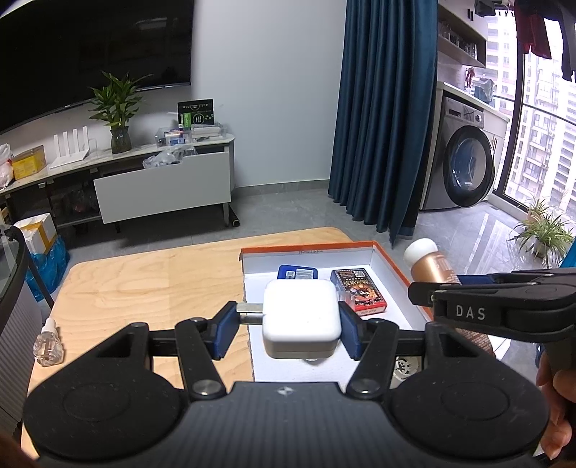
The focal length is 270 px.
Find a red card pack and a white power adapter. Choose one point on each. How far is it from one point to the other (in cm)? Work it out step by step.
Red card pack: pixel (358, 292), depth: about 37.1 cm
White power adapter: pixel (301, 317), depth: about 12.9 cm
Gap across the image: about 10.0 cm
Depth gap = 37.1 - 12.9 = 24.2 cm
Total distance = sqrt(gap across the image^2 + depth gap^2) = sqrt(10.0^2 + 24.2^2) = 26.2 cm
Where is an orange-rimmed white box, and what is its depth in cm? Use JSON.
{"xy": [360, 247], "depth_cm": 44.0}
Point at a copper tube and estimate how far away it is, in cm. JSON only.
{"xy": [430, 265], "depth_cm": 19.3}
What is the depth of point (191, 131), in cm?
119.6
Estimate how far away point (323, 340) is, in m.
0.123
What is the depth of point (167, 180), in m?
1.016
